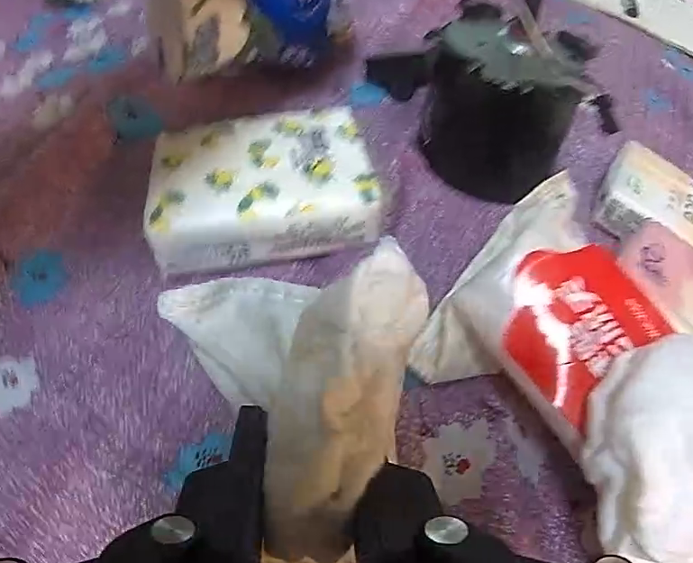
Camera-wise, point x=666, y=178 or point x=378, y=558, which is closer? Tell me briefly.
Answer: point x=378, y=558
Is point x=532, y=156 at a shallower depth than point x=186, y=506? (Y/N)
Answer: N
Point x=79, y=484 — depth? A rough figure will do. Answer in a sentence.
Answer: It's 13 centimeters away.
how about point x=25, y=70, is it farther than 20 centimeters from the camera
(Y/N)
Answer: Y
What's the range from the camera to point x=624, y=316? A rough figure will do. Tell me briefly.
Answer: Depth: 13 centimeters.
